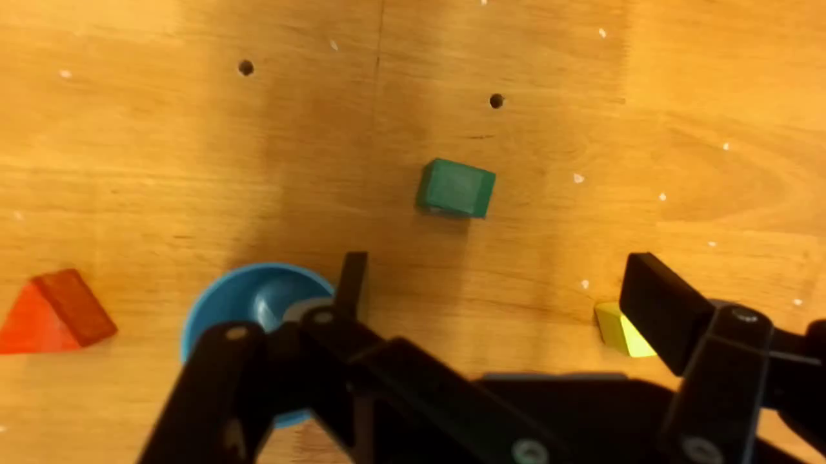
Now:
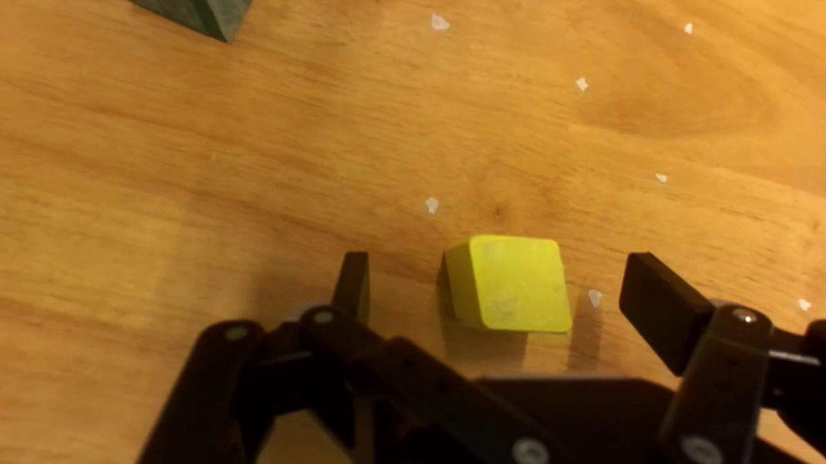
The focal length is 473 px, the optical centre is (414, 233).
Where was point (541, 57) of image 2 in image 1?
[635, 182]
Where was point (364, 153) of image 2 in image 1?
[541, 262]
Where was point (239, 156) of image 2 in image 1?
[477, 278]
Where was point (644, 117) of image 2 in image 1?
[700, 207]
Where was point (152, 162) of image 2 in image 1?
[437, 291]
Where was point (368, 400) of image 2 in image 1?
on the gripper
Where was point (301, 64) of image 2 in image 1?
[500, 218]
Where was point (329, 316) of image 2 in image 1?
on the gripper
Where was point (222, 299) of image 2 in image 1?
[485, 356]
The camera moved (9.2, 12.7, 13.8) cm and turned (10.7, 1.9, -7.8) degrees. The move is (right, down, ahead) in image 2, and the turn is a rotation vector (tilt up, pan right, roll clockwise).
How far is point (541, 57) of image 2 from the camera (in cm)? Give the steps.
Same point in image 1: (635, 182)
Lens distortion: small
Corrected for the turn = (635, 182) rotated by (-10.7, -1.9, 7.8) degrees = (616, 300)
Shift in y = 300 - 57 = 243 px
Pixels from centre = 300 - 233 = 67 px
Depth = (focal length * move down - pixels from centre * move ahead) / shift = (473 * 12.7 - 67 * 13.8) / 243 = (6007.1 - 924.6) / 243 = 5082.5 / 243 = 20.9 cm
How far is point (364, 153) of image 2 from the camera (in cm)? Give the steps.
Same point in image 1: (541, 262)
Lens distortion: small
Corrected for the turn = (541, 262) rotated by (-10.7, -1.9, 7.8) degrees = (517, 368)
Shift in y = 368 - 153 = 215 px
Pixels from centre = 368 - 233 = 135 px
Depth = (focal length * move down - pixels from centre * move ahead) / shift = (473 * 12.7 - 135 * 13.8) / 215 = (6007.1 - 1863) / 215 = 4144.1 / 215 = 19.3 cm
